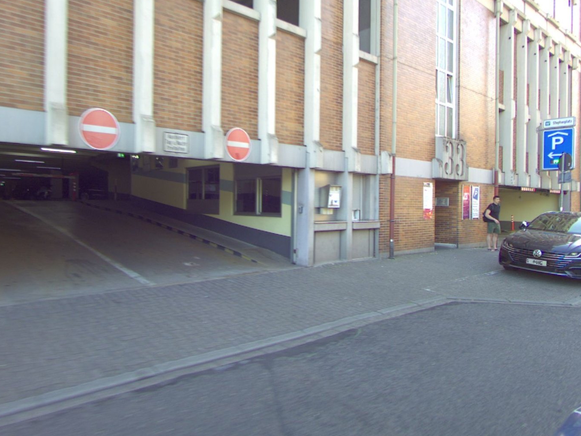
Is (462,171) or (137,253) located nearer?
(137,253)

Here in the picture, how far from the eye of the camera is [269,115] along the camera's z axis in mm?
8159

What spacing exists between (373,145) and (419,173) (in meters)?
2.02

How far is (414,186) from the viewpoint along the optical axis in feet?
39.4

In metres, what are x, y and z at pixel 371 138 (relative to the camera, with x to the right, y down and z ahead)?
(2.03, -1.93, 10.92)

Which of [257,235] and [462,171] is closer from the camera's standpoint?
[257,235]

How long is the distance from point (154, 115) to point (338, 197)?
4707 millimetres

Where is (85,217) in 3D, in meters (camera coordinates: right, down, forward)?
(-6.36, -0.01, 12.62)

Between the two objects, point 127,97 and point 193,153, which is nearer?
point 127,97

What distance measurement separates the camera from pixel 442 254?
1208 cm

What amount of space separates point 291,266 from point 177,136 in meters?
3.56

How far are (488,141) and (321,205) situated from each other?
849 cm

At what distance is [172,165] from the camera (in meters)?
13.9

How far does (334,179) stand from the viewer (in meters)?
10.2

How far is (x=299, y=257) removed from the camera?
30.9 ft

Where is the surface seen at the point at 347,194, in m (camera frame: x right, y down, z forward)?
(1.32, -0.54, 10.16)

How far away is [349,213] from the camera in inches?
401

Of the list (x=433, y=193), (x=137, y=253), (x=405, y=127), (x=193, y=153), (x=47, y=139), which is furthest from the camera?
(x=433, y=193)

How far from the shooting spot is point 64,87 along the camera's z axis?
5515 millimetres

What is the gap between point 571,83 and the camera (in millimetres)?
22015

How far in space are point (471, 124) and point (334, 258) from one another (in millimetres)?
7492

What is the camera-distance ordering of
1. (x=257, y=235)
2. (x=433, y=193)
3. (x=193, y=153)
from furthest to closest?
(x=433, y=193)
(x=257, y=235)
(x=193, y=153)

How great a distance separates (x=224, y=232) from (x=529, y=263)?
23.8ft
